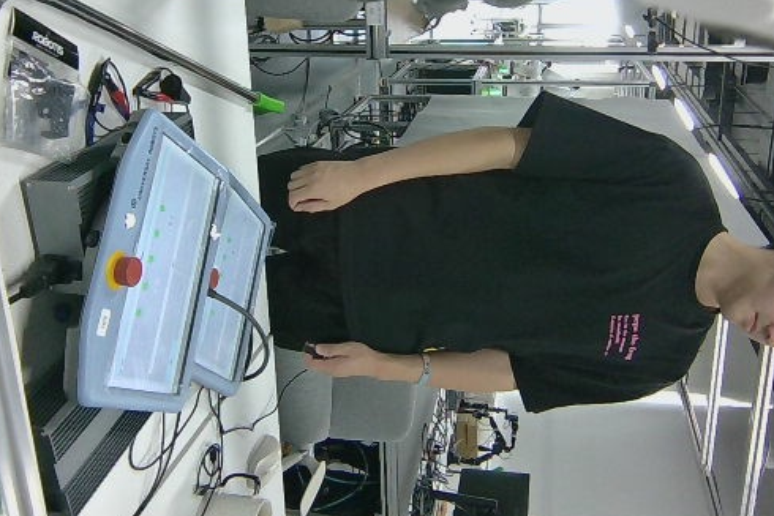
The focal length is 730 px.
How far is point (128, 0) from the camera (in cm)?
88.3
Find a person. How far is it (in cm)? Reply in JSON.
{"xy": [526, 258], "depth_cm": 117.6}
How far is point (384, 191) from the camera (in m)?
1.241
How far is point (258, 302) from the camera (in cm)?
124.2
